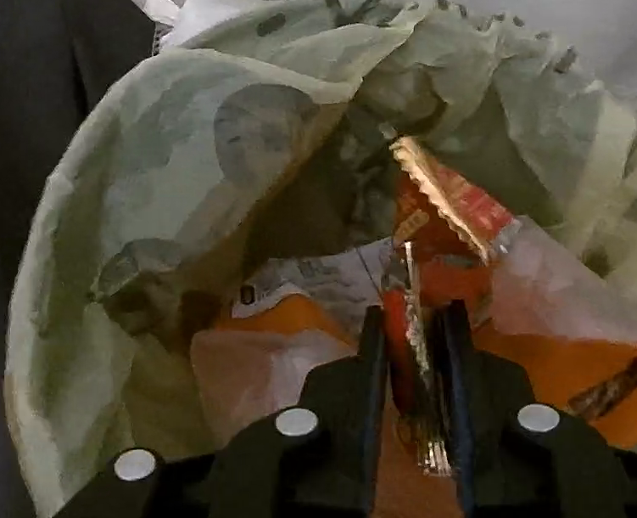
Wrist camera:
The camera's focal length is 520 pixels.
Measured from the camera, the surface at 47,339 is 10.7 centimetres away.
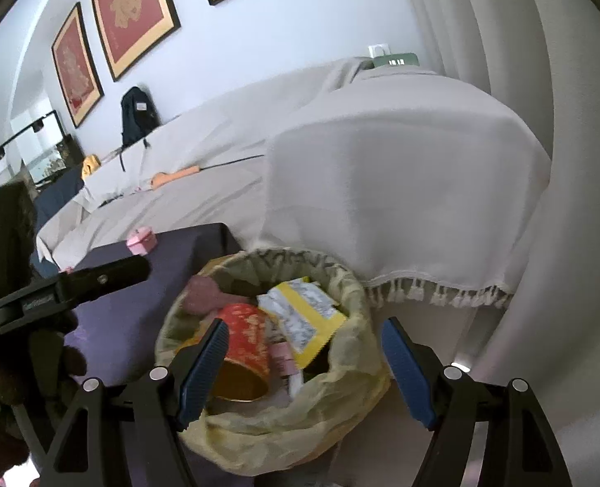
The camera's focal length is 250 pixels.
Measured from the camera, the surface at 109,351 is 23.9 centimetres away.
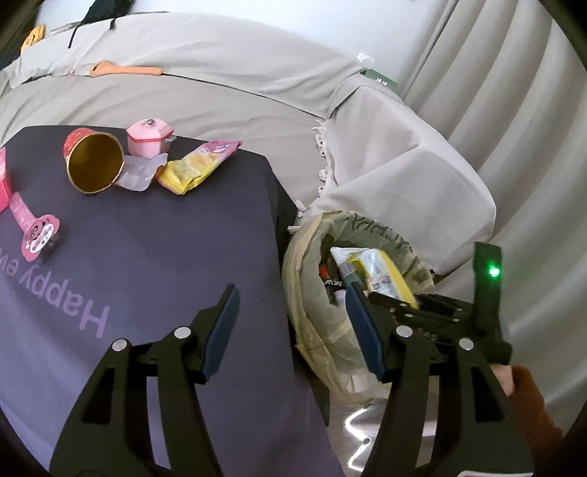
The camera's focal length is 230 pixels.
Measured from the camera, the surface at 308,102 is 73.5 centimetres away.
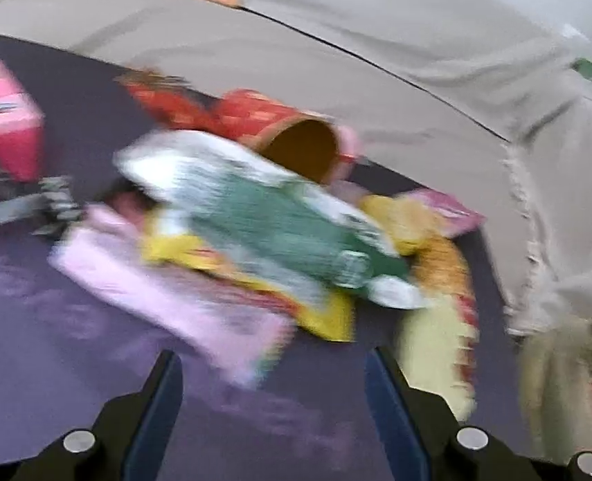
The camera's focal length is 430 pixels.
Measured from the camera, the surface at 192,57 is 52.6 centimetres away.
